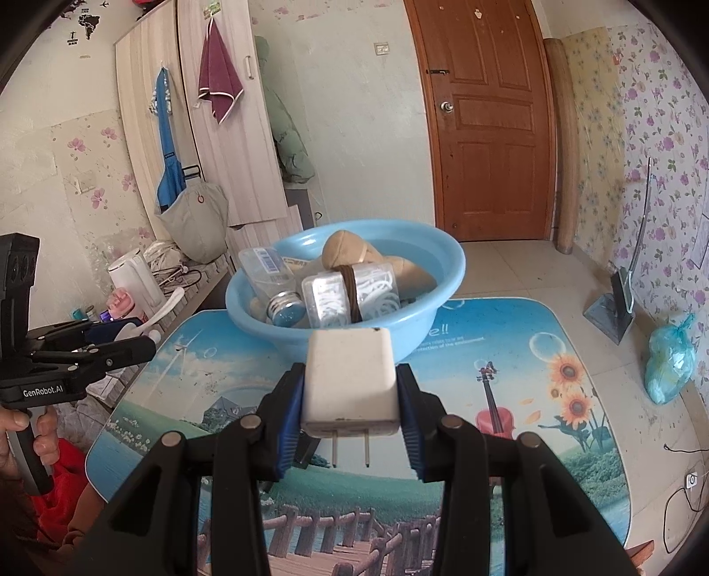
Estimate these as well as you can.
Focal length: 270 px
(1) Less than 0.43 metres between the lens and the spot at pixel [545, 417]?
Solution: Yep.
(2) Find the distance between the spot at pixel [482, 354] and the camera. Report lengths in m.
Solution: 0.26
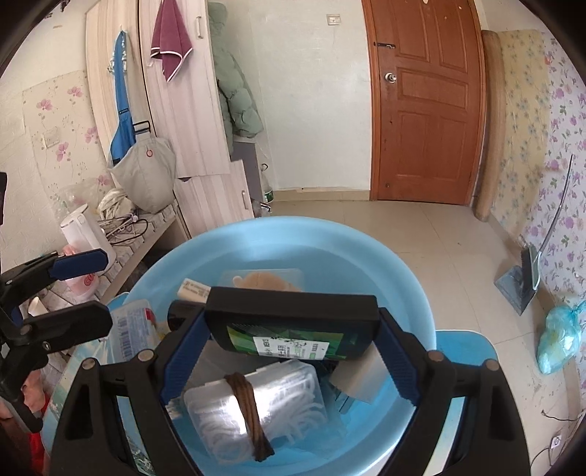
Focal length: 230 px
(3) Less than 0.2 metres between the lens and the spot at pixel [296, 326]?
Solution: Yep.
(4) Find the distance between the spot at pixel [401, 248] and the camera. Report lengths in m.
Solution: 1.12
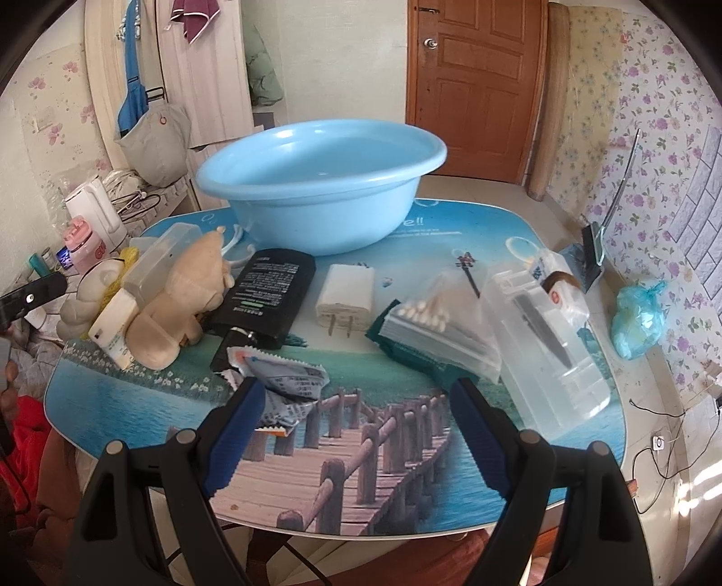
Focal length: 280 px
(5) Less than 0.1 metres between the lens and the spot at pixel [179, 446]?
Solution: Yep.
(6) Find the distance between the spot at pixel [281, 100] and the camera. Report lengths in m.
Solution: 1.17
